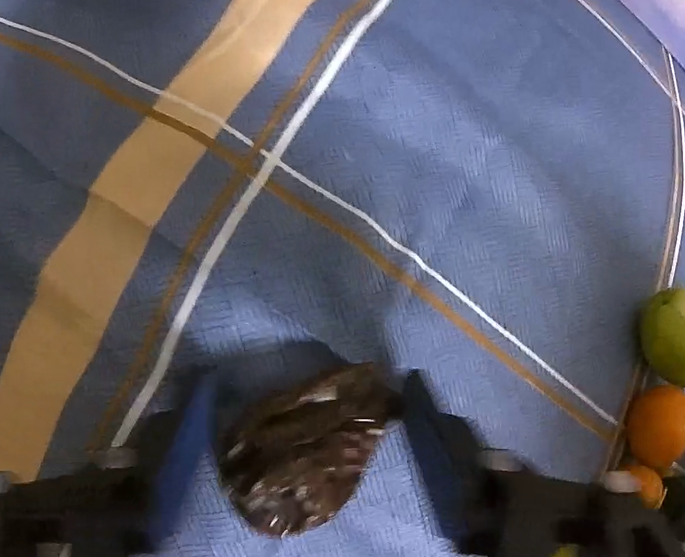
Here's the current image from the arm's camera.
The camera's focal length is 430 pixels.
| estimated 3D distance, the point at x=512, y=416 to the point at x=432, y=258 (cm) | 6.7 |
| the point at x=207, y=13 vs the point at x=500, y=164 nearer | point at x=207, y=13 |
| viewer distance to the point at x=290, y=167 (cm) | 13.4 |
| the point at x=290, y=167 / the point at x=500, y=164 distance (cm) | 8.3 |
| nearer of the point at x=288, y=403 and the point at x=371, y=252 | point at x=288, y=403 |
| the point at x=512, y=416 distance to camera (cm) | 14.5 |
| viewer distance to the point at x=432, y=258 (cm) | 14.3 |
